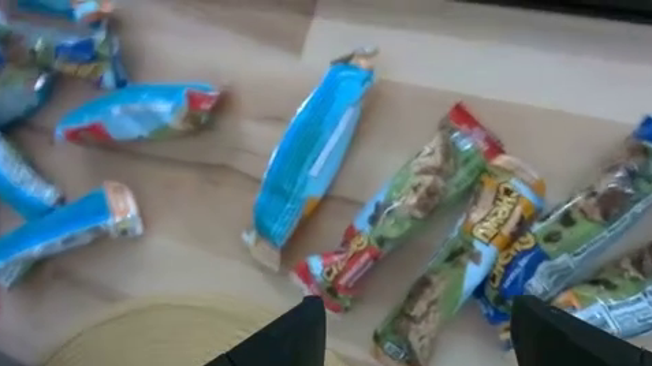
<question>Put a dot at the midpoint of the blue bar and the Granola Bars: is the Granola Bars to the dot's right or left?</question>
<answer>right</answer>
<question>If someone looked at this image through the back of the sheet, on which side of the blue bar would they see the Granola Bars, left or right?</question>
<answer>left</answer>
<question>Printing this photo line by line beginning at the top, would the Granola Bars start printing earlier than the blue bar?</question>
<answer>no</answer>
